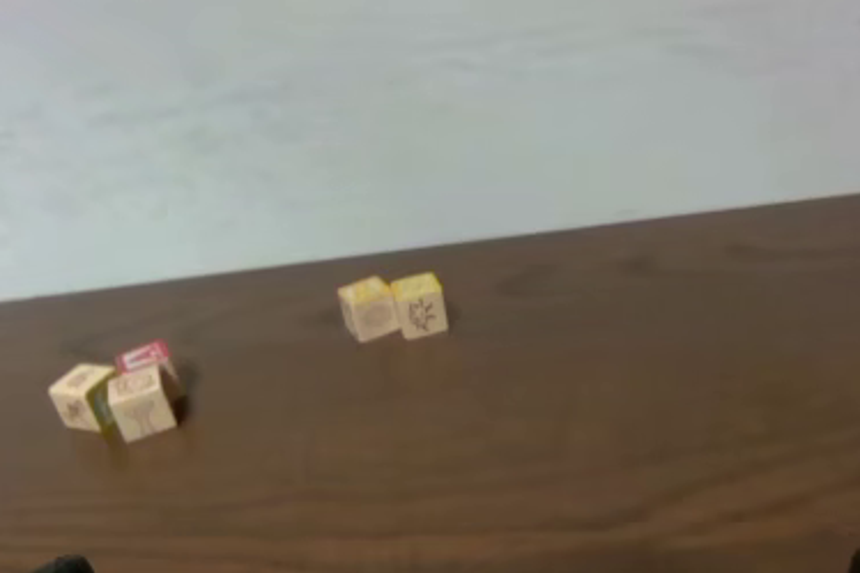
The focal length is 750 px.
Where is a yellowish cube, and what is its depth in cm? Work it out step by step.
Pixel: (419, 288)
Edges: (414, 278), (427, 334)
Size in the image = √((427 − 414)² + (334 − 278)²) = 57 px
Real size ≈ 3.7 cm
Distance = focal length × real size ÷ size in the image = 750 × 3.7 ÷ 57 = 48.7 cm
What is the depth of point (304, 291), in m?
0.569
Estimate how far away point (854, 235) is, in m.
0.513
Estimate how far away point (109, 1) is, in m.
0.522
